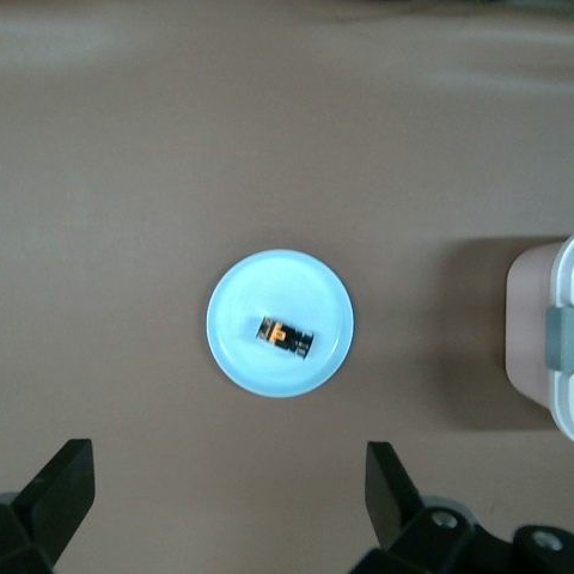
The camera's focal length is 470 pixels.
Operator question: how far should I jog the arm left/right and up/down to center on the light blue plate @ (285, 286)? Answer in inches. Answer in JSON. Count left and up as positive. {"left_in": -1.7, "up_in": 1.2}
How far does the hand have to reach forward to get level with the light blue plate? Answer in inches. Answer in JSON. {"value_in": 17.3}
